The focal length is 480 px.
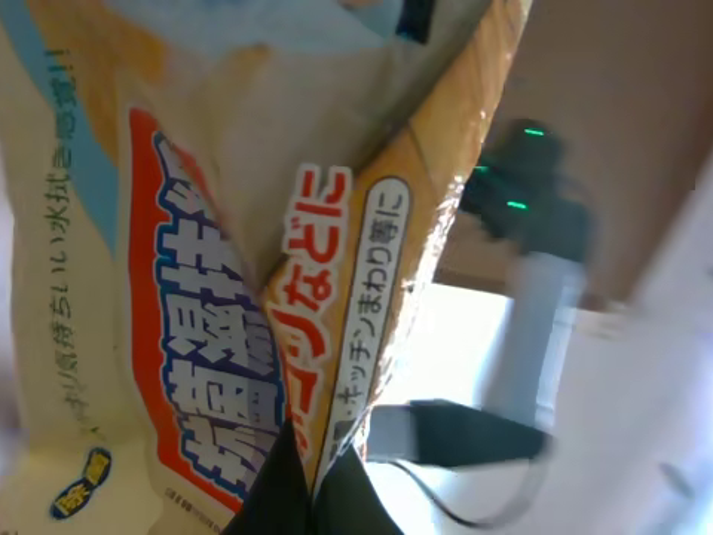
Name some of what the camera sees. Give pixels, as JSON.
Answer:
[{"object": "bag", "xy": [211, 268]}]

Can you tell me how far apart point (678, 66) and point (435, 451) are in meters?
1.221

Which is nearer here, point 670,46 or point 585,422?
point 670,46

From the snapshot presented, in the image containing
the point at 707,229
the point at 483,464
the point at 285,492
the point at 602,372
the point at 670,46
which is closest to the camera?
the point at 285,492

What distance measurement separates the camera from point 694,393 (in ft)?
5.553

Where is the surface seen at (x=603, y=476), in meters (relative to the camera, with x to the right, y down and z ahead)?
(0.905, 0.767, 1.835)

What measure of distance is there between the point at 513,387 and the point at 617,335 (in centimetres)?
138.8

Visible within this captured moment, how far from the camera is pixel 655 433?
5.756ft

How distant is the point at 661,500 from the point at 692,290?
0.779m

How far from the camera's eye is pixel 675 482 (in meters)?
1.768

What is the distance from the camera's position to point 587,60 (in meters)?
1.186

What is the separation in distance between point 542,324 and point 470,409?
0.383ft

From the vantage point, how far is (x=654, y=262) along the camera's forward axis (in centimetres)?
158.9

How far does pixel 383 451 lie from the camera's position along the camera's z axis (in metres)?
0.493

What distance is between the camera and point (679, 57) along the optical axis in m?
1.214

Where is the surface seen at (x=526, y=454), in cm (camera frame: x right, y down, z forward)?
(16.3, 18.0, 47.8)

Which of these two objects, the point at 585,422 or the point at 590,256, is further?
the point at 585,422

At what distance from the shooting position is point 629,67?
1.211 meters
